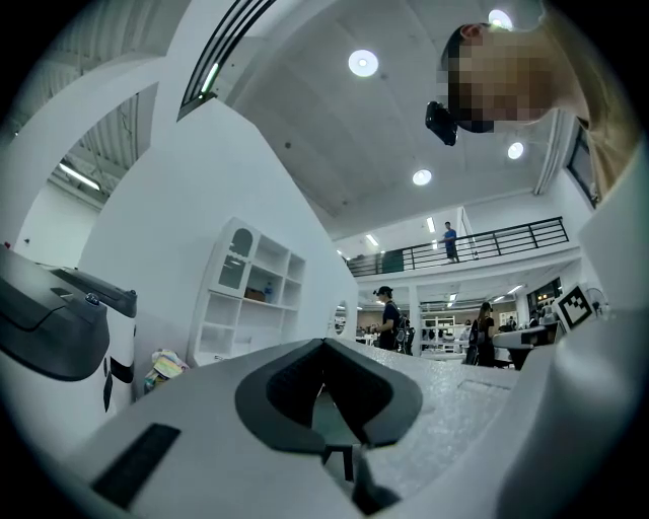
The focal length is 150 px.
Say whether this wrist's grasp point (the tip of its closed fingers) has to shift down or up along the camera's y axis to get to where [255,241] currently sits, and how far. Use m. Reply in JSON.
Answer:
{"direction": "up", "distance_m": 0.240}

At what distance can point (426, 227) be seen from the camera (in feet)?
20.33

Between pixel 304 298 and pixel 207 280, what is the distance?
1.29 meters

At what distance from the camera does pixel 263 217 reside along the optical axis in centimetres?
180.5

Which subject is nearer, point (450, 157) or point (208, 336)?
point (208, 336)

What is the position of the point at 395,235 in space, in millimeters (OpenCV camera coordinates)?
(3555, -1301, 7172)

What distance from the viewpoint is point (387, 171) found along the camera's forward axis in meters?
4.73

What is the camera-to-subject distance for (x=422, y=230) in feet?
21.14

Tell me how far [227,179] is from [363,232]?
18.368 ft

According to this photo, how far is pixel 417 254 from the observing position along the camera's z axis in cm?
468.9

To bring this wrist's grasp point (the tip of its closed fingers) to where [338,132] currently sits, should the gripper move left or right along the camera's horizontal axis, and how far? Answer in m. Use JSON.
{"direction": "right", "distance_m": 0.396}

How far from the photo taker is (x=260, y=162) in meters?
1.86

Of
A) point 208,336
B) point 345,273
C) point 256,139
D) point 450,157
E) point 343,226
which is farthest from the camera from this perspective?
point 343,226

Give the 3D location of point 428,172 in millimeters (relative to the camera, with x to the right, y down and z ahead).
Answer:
(2813, -2416, 3347)

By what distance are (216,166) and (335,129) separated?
393.0 cm

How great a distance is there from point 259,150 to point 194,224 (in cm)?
149.3

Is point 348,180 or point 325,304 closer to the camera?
point 325,304

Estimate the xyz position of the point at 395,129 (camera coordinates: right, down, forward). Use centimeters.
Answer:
(205.8, -382.8, 336.4)

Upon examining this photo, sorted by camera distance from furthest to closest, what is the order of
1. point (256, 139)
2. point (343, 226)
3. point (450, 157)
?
point (343, 226), point (450, 157), point (256, 139)

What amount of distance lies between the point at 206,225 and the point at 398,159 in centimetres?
552.7

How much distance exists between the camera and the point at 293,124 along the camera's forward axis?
11.599 feet

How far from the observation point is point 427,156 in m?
3.83

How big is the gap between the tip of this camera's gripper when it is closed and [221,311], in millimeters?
1464

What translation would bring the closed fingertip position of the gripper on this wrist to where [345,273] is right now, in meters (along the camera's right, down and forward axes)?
(0.417, 0.182, 2.999)

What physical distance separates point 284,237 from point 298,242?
9.92 inches

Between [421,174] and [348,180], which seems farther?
[348,180]

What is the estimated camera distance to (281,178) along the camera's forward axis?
214.4cm
